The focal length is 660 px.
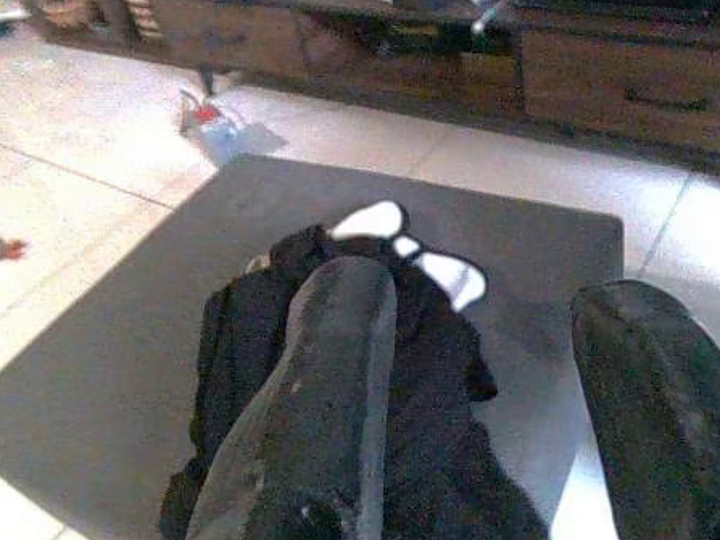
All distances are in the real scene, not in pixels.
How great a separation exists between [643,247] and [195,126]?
1086 millimetres

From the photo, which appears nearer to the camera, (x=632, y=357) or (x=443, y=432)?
(x=632, y=357)

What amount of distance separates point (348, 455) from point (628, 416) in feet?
0.125

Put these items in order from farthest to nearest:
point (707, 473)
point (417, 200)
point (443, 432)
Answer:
point (417, 200) → point (443, 432) → point (707, 473)

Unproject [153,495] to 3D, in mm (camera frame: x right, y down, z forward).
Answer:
(-183, 201, 615)

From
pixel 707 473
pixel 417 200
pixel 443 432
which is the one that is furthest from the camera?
pixel 417 200

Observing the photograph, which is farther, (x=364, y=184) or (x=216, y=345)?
(x=364, y=184)

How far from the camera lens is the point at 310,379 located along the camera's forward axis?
70 mm

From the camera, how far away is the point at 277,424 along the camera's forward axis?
0.214 ft

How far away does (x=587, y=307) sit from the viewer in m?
0.098

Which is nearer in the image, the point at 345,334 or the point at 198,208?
the point at 345,334

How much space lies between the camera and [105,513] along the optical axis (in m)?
0.621

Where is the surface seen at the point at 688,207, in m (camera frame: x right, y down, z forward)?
(0.620, -0.118, 1.182)

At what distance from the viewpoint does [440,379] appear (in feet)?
1.683

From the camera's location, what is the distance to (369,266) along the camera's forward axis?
0.099m

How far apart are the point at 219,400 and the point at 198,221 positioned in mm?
432

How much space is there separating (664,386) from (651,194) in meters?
1.289

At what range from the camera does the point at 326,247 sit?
565mm

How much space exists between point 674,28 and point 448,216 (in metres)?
0.552

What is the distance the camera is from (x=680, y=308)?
0.084m

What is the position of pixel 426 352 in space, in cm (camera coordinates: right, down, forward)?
(5.3, 6.5, 52.3)

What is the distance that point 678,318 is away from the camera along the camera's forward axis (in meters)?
0.081

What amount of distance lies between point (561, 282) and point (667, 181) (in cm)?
72.3
